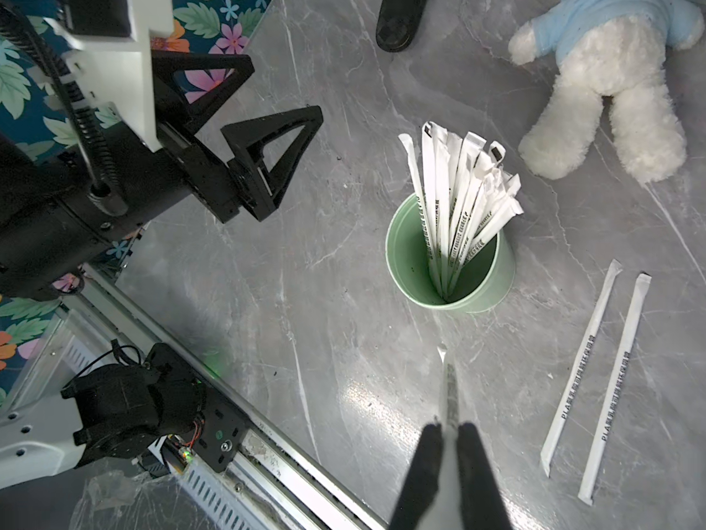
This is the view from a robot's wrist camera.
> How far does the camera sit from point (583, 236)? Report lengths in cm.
Around 39.2 centimeters.
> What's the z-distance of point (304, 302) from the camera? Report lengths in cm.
Around 55.7 centimeters.
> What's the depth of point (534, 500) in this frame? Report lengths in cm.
Around 38.7 centimeters.
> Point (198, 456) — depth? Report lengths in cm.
Around 58.6 centimeters.
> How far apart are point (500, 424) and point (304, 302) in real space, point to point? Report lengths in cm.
Around 29.9 centimeters.
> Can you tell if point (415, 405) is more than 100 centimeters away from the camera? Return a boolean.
False
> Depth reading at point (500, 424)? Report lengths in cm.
Around 41.3 centimeters.
